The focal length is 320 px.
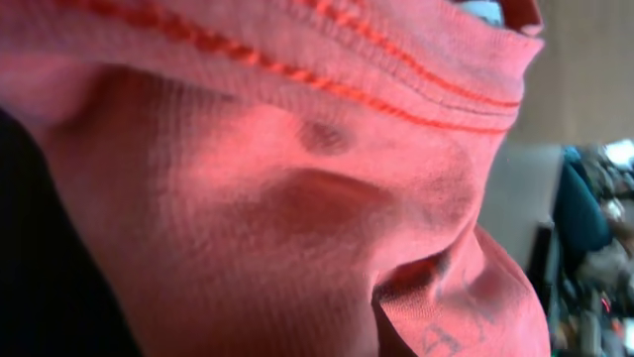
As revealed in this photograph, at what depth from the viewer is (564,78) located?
26.06 inches

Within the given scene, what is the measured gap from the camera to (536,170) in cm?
47.9

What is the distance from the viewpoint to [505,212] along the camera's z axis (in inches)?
13.51

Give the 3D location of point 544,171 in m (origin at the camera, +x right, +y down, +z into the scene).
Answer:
(0.373, -0.014, 0.533)

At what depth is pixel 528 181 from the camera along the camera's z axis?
43.6cm

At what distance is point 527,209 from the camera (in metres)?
0.432

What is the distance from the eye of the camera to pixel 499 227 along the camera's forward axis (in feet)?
1.069

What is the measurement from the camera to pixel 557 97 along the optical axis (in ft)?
2.105

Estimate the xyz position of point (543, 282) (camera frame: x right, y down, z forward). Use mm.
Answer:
(288, 133, 413)

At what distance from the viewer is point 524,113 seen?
40.8 cm

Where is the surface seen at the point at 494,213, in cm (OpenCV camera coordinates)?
(17.0, 3.4, 31.4)

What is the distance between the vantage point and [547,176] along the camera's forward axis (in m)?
0.561
